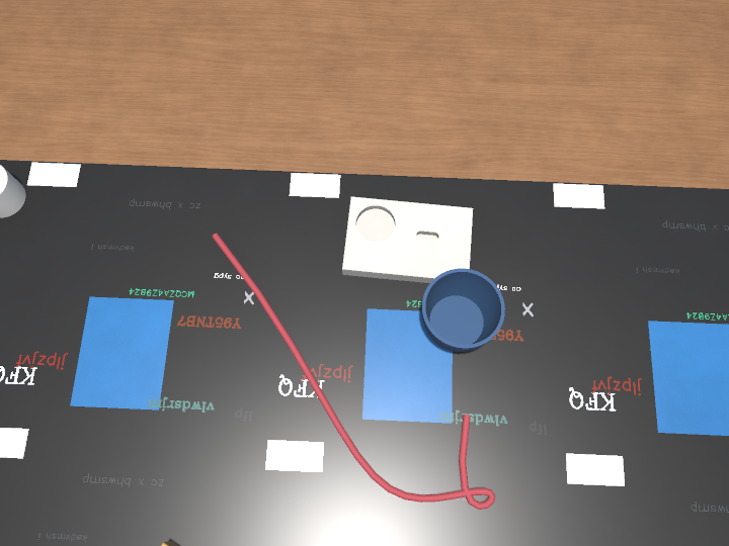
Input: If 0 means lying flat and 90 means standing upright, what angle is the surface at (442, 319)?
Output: 0 degrees
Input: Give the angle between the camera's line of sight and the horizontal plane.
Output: 71 degrees
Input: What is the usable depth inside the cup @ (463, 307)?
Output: 1.4 inches
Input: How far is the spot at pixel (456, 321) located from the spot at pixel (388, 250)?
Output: 2.8 inches
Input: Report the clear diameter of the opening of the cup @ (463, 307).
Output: 2.0 inches
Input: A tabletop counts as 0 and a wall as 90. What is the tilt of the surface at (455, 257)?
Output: 0 degrees
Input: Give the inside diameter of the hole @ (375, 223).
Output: 1.1 inches
